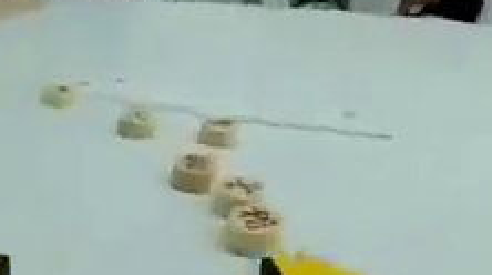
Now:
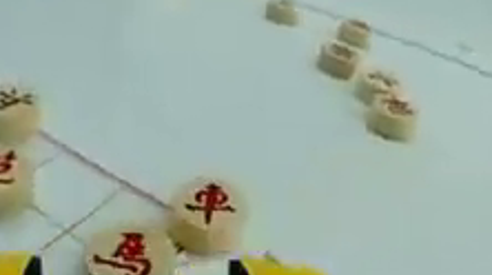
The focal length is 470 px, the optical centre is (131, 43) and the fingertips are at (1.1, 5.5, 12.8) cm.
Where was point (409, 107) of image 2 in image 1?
[271, 217]
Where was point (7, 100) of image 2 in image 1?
out of view
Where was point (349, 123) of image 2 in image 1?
[202, 247]
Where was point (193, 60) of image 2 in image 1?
[29, 203]
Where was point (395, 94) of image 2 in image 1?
[256, 202]
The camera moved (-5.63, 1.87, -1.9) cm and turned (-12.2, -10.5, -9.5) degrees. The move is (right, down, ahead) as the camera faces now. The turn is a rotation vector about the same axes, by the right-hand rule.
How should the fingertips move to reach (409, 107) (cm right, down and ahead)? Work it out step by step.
In image 1: (271, 217)
Lens distortion: too large to triangulate
Depth ≈ 21.6 cm
Right of the camera ≈ 14.7 cm
Down from the camera ≈ 3.4 cm
From the fingertips = (right, down, depth) − fingertips = (14.7, 3.4, 21.6) − (1.1, 5.5, 12.8) = (13.6, -2.1, 8.8) cm
Between the fingers? no
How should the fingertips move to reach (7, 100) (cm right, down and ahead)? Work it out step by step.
In image 1: out of view, so can't triangulate
Depth ≈ 19.4 cm
Right of the camera ≈ -5.3 cm
Down from the camera ≈ 2.4 cm
From the fingertips = (right, down, depth) − fingertips = (-5.3, 2.4, 19.4) − (1.1, 5.5, 12.8) = (-6.4, -3.1, 6.6) cm
Between the fingers? no
